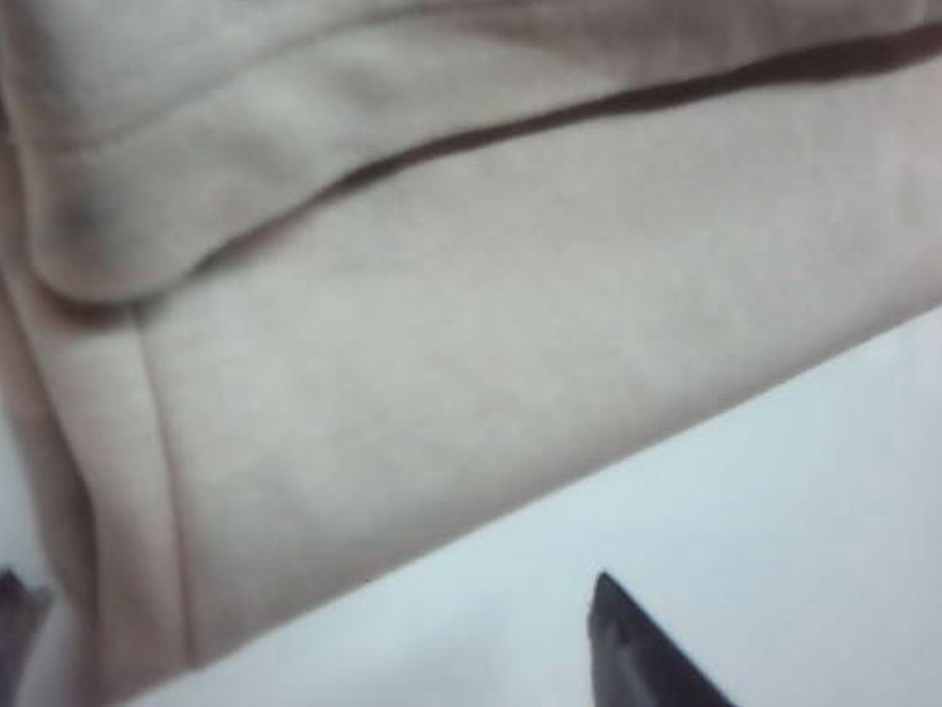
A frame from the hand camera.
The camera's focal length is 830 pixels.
1. Along the gripper frame's vertical axis, how far is the stitched hem seen at column 127, row 471 from where the gripper points?
up 0.6 cm
2. Find the left/right offset of the stitched hem seen at column 127, row 471 relative to the tips of the gripper.
left 2.3 cm
3. How far in the gripper's pointing direction does the stitched hem seen at column 127, row 471 lie beyond the fingertips?
roughly 1.5 cm
